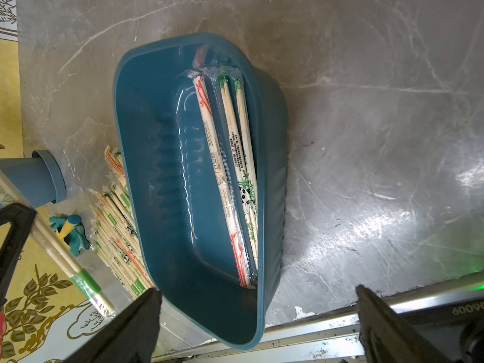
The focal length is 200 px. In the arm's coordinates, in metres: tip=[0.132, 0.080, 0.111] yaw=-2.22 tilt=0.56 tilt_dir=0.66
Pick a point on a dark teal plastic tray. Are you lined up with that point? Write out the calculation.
Dark teal plastic tray: pixel (184, 237)
Going straight down, the gripper lands at: (315, 207)
Error right in the picture ≈ -0.159 m
Error up in the picture ≈ -0.073 m
Picture right, in the arm's axes = (cos(yaw), sin(yaw)) = (cos(-2.22), sin(-2.22)) = (-0.605, -0.797)
Picture up, in the arm's axes = (-sin(yaw), cos(yaw)) = (0.797, -0.605)
Move = error right × picture right + error up × picture up = -0.159 × (-0.605, -0.797) + (-0.073) × (0.797, -0.605) = (0.038, 0.171) m
Goal = tip + move = (0.132, 0.080) + (0.038, 0.171) = (0.170, 0.251) m
Length of the move = √(0.038² + 0.171²) = 0.175 m
Lined up (within 0.02 m)? 0.175 ≥ 0.02, so no
